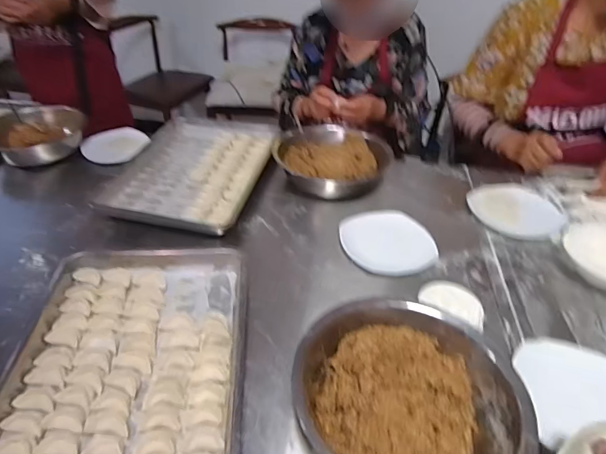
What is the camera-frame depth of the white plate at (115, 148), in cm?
116.8
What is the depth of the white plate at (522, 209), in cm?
92.6
